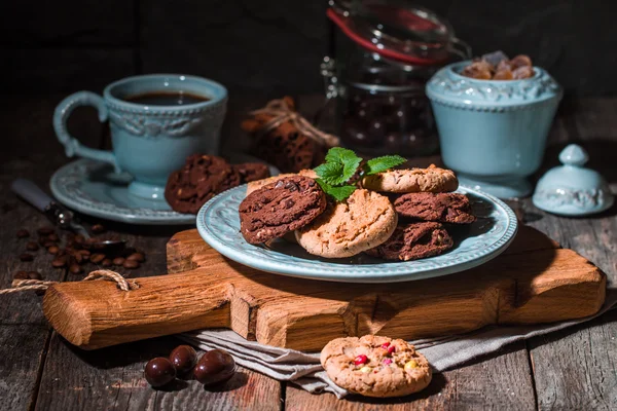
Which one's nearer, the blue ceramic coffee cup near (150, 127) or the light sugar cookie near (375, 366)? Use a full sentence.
Between the blue ceramic coffee cup near (150, 127) and the light sugar cookie near (375, 366), the lens is nearest to the light sugar cookie.
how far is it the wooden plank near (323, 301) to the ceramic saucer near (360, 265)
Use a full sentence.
In the real scene, the wooden plank near (323, 301) and the ceramic saucer near (360, 265) are separated by 3.1 cm, point to point.
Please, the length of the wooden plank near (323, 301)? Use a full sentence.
The true length of the wooden plank near (323, 301), not its pixel size, is 34.0 cm.
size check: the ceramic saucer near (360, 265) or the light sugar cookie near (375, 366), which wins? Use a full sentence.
Measured along its longest side, the larger of the ceramic saucer near (360, 265) and the light sugar cookie near (375, 366) is the ceramic saucer.
